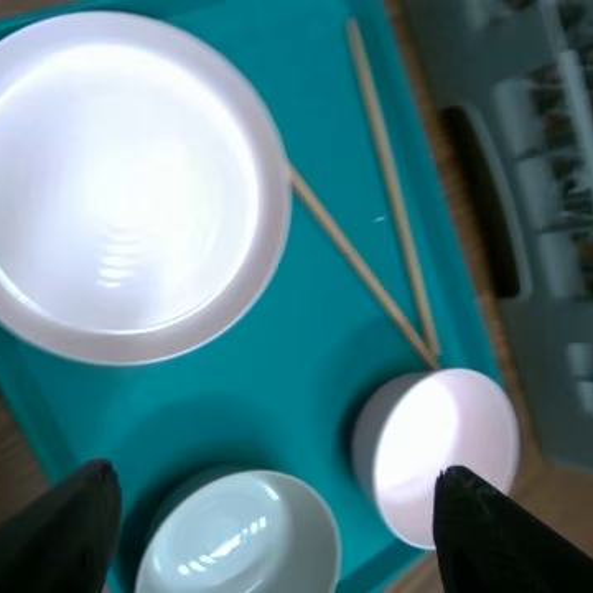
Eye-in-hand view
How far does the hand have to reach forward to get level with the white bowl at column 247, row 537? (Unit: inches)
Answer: The approach depth from the fingertips to the white bowl at column 247, row 537 is about 6.7 in.
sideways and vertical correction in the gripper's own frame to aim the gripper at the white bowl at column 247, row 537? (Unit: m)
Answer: To center the white bowl at column 247, row 537 on the tool axis, the gripper moves 0.020 m to the left and 0.217 m down.
